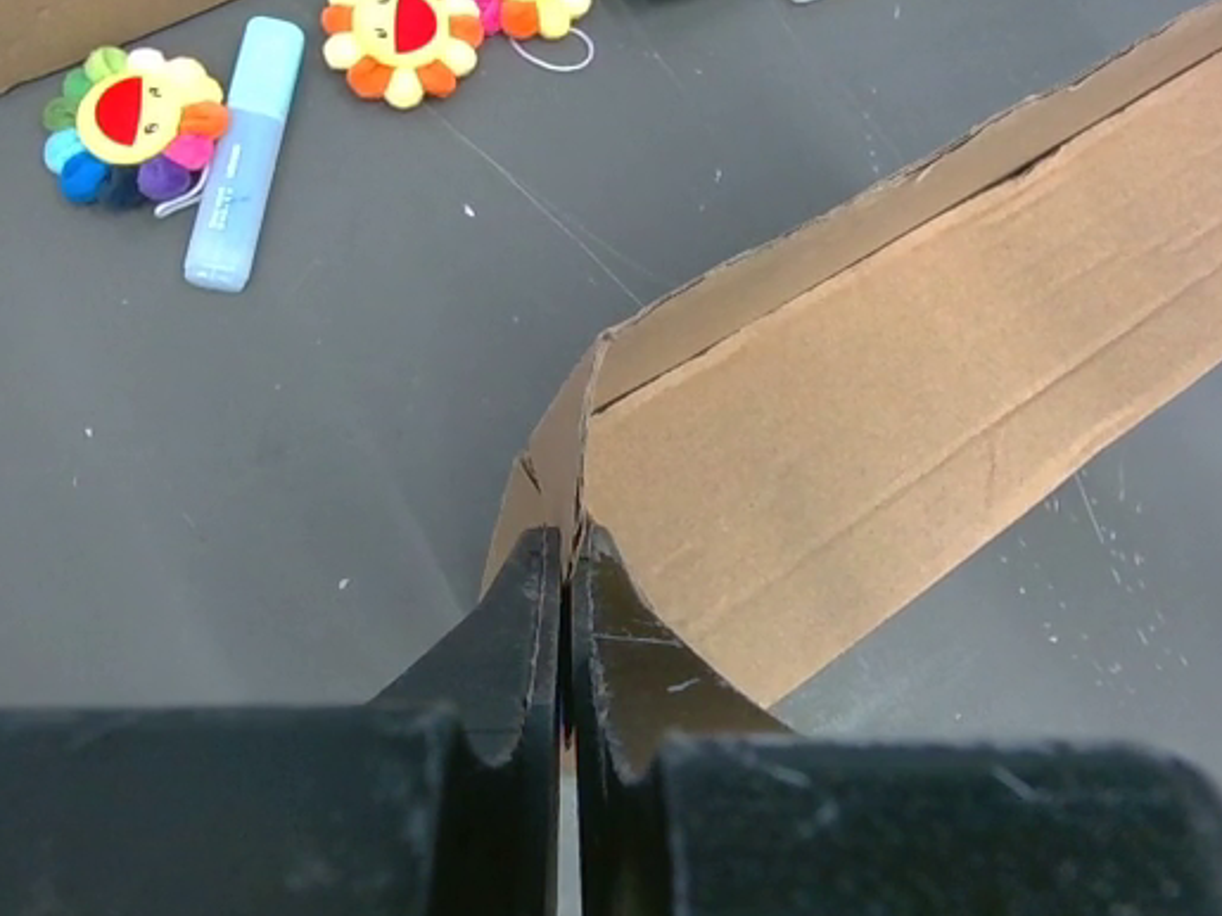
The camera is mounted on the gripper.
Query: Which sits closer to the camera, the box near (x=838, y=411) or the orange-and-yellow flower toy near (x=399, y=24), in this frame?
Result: box
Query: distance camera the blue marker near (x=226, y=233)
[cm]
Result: 35
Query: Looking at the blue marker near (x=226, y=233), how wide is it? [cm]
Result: 2
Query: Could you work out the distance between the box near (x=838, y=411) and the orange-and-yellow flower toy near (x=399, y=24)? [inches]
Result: 11
